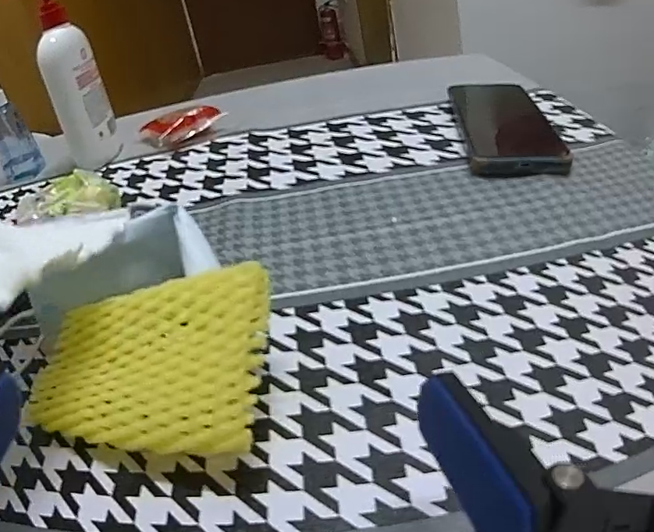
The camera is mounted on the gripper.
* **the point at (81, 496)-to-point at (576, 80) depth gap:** 1.2 m
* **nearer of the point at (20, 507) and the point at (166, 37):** The point at (20, 507)
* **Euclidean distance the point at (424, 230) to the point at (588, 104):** 1.5 m
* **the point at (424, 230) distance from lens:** 0.3 m
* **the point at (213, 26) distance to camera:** 3.5 m
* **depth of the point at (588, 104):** 1.4 m
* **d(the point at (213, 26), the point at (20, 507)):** 4.0 m
